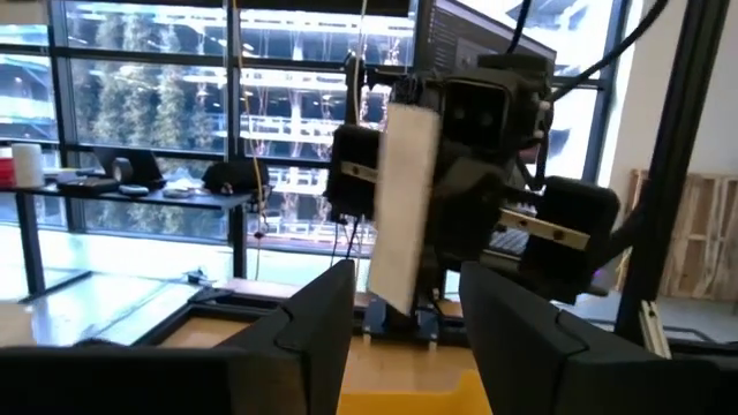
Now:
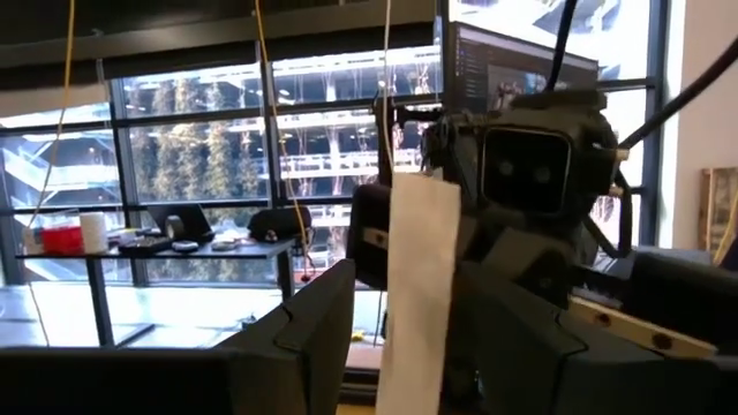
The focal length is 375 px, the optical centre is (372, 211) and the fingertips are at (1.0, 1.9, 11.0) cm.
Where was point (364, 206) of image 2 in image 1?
[343, 141]
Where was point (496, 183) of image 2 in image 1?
[451, 125]
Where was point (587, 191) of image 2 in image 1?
[518, 134]
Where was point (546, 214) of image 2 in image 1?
[488, 151]
